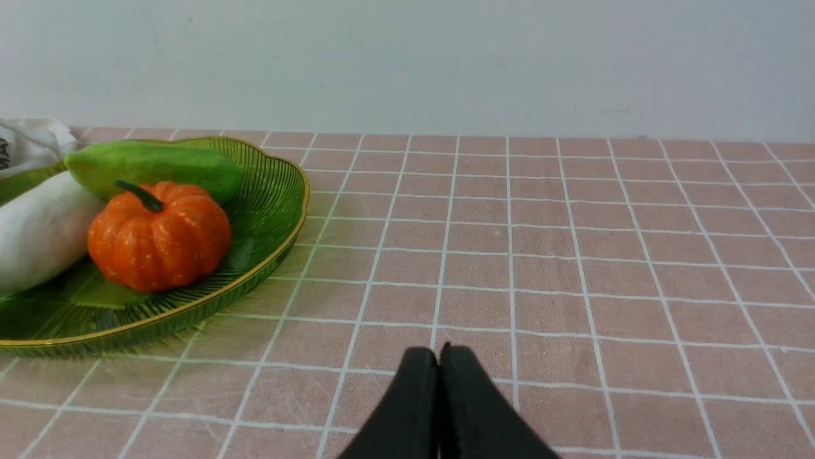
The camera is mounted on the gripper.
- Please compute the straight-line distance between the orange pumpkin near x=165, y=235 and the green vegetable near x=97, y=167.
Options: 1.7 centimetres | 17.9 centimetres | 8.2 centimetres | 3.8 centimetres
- 8.2 centimetres
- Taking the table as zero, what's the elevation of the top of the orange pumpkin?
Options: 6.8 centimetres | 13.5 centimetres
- 6.8 centimetres
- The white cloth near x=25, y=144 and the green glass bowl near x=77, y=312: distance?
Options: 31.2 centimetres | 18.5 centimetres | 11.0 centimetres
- 18.5 centimetres
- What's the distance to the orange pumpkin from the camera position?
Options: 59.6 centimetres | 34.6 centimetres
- 34.6 centimetres
